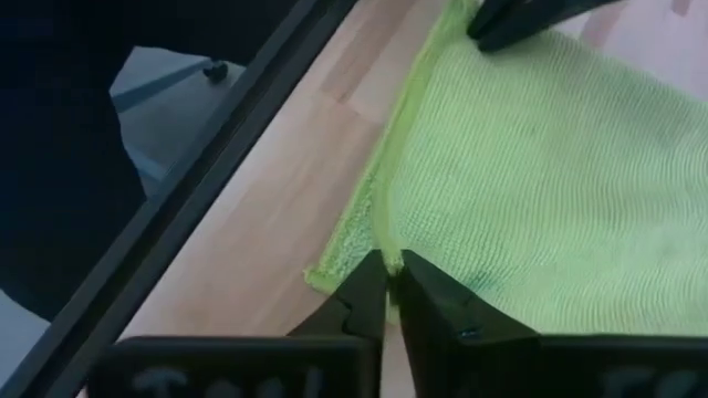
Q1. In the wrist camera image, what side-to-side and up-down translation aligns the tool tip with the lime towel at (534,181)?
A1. Right by 63 mm / up by 12 mm

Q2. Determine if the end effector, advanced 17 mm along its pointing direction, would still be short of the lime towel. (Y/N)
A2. Y

